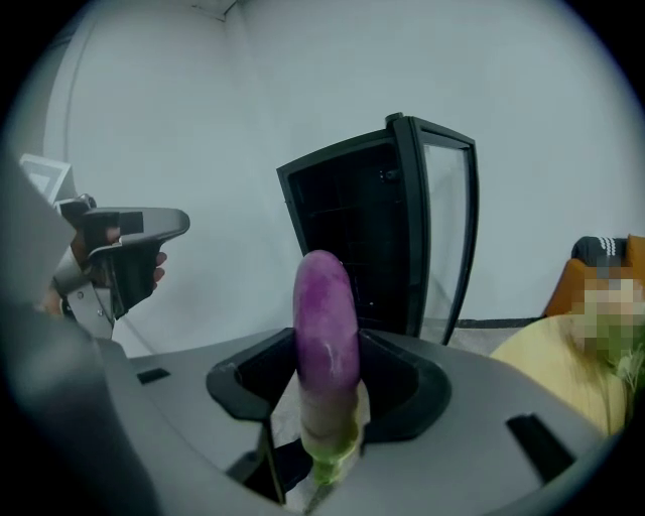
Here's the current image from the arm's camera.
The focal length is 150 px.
Prompt: Pixel (217, 216) or pixel (410, 266): which one is nearer the camera?
Response: Pixel (410, 266)

Prompt: Nearer to camera: pixel (371, 168), or pixel (407, 223)?
Response: Pixel (407, 223)

Prompt: Which is the more distant of pixel (426, 281) and pixel (294, 197)?
Response: Pixel (294, 197)

Prompt: So how far away from us is pixel (211, 149) in this picture? I need it in metres.
Response: 0.553 m

Prompt: How much distance lies between pixel (410, 266) and pixel (211, 149), point to point? I need it in metres.
Response: 0.962 m

Prompt: What's the length of the vector from pixel (426, 281) to pixel (217, 216)? I need it in metres.
Response: 0.858 m

